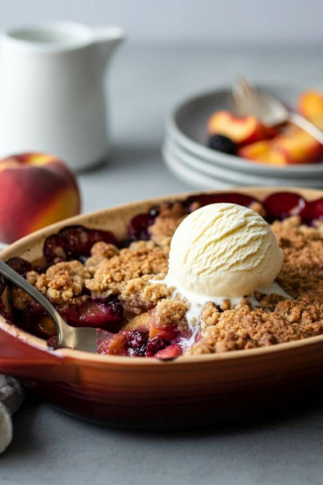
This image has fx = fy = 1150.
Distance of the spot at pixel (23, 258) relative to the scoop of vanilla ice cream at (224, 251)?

4.7 inches

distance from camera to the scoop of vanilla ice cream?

25.1 inches

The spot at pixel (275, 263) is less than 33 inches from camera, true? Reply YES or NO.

YES

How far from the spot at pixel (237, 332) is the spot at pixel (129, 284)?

3.2 inches

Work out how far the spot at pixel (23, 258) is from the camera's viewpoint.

26.4 inches

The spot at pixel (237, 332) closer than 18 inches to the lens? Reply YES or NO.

NO

